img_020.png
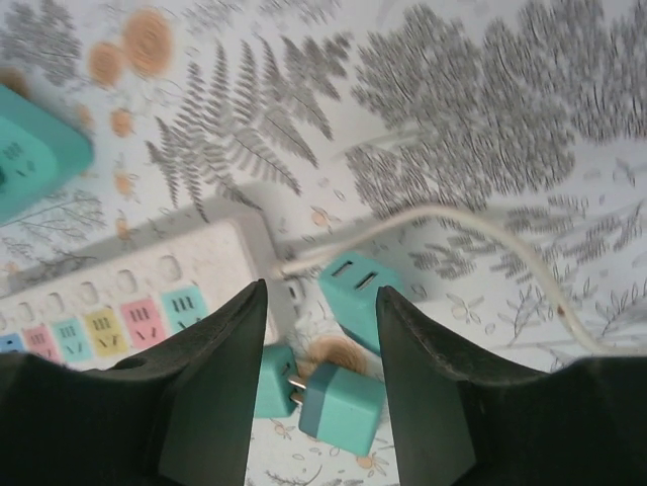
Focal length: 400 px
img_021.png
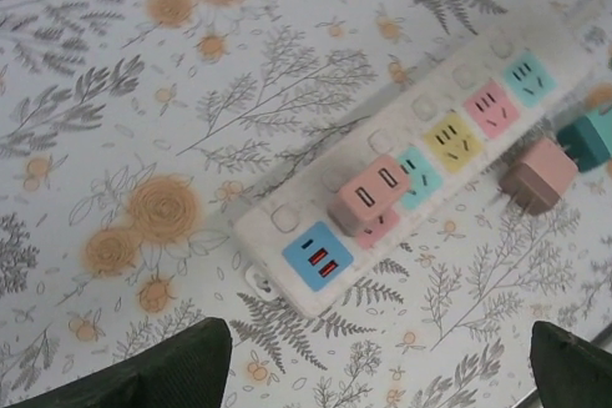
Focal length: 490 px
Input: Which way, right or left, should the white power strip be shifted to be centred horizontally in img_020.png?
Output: right
